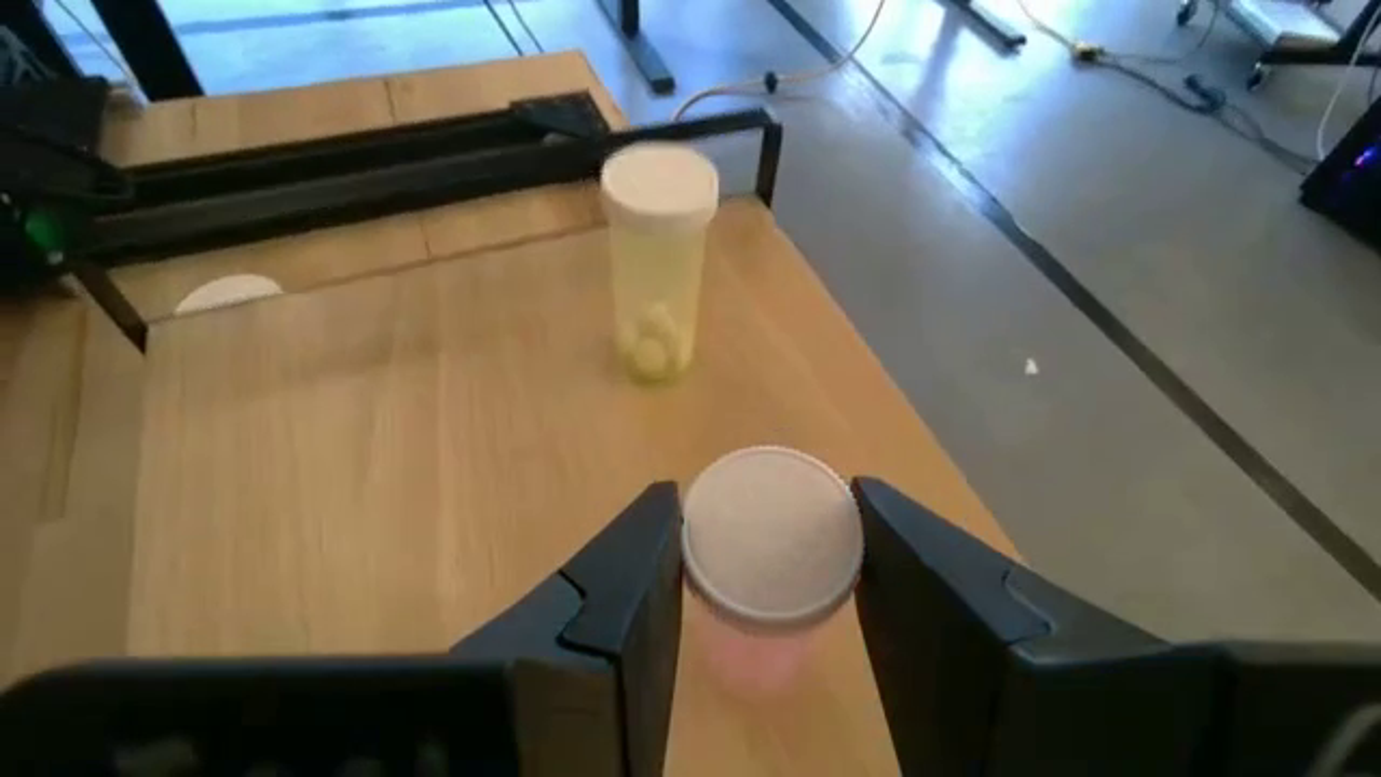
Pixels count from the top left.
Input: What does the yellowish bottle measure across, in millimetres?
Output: roughly 23 mm
